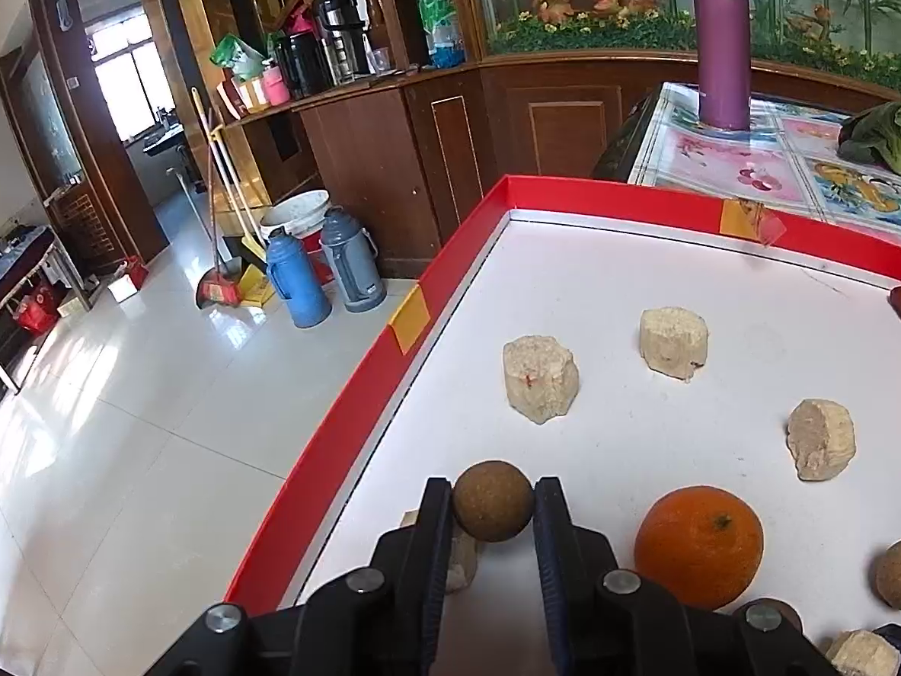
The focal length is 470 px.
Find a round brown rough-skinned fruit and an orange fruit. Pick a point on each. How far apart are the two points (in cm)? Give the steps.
Round brown rough-skinned fruit: pixel (492, 494), depth ~ 11.0 cm
Orange fruit: pixel (699, 542), depth ~ 9.5 cm
Difference in the image plane ~ 4.8 cm
Depth difference = 11.0 - 9.5 = 1.5 cm
Distance = sqrt(difference in the image plane**2 + depth difference**2) = sqrt(4.8**2 + 1.5**2) = 5.0 cm
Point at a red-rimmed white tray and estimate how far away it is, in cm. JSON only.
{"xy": [568, 260], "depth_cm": 23.4}
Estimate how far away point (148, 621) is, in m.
0.84
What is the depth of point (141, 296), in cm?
224.5
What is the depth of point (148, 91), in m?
3.06
